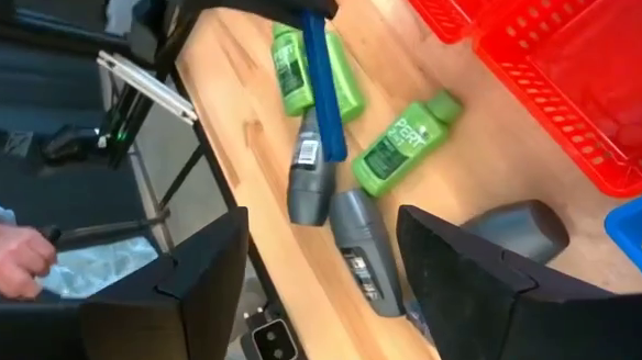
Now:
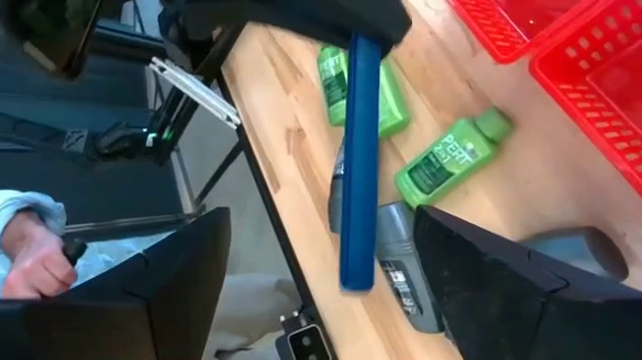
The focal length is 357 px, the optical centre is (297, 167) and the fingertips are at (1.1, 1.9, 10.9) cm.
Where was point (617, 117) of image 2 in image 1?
[556, 95]
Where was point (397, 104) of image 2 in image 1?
[351, 91]
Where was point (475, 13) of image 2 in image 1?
out of view
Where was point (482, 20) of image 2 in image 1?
[428, 3]
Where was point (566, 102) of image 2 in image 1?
[508, 79]
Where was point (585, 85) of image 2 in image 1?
[525, 63]
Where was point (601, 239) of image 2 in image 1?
[544, 211]
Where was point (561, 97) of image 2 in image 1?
[503, 74]
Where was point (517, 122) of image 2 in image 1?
[465, 102]
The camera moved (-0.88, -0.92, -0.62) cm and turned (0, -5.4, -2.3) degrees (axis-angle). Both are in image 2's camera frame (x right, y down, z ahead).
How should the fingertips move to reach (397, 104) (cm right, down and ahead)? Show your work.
Same point in image 1: (351, 91)
Lens distortion: small
With the camera's turn undone = (351, 91) rotated by (0, 5.4, 2.3) degrees = (389, 92)
Shift in y = 92 − 104 = -12 px
Pixels from centre = 92 − 167 = -75 px
Depth = (focal length × move down − pixels from centre × move ahead) / shift = (357 × (-0.92) − (-75) × (-0.62)) / (-12) = (-328.44 − 46.5) / (-12) = -374.94 / (-12) = 31.2 cm
Right of the camera = (x − centre x) × depth / focal length = (397 − 297) × 31.2 / 357 = 8.7 cm
Down from the camera = (y − centre y) × depth / focal length = (104 − 167) × 31.2 / 357 = -5.5 cm
From the fingertips = (right, down, depth) − fingertips = (8.7, -5.5, 31.2) − (1.1, 1.9, 10.9) = (7.6, -7.4, 20.3) cm
Between the fingers? no
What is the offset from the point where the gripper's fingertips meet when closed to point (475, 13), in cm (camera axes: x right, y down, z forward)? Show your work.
Same point in image 1: out of view, so can't triangulate
Depth by eye ≈ 23.8 cm
Right of the camera = (x − centre x) × depth / focal length = (475 − 297) × 23.8 / 357 = 11.9 cm
Down from the camera = (y − centre y) × depth / focal length = (13 − 167) × 23.8 / 357 = -10.3 cm
From the fingertips = (right, down, depth) − fingertips = (11.9, -10.3, 23.8) − (1.1, 1.9, 10.9) = (10.8, -12.2, 12.9) cm
Between the fingers? no
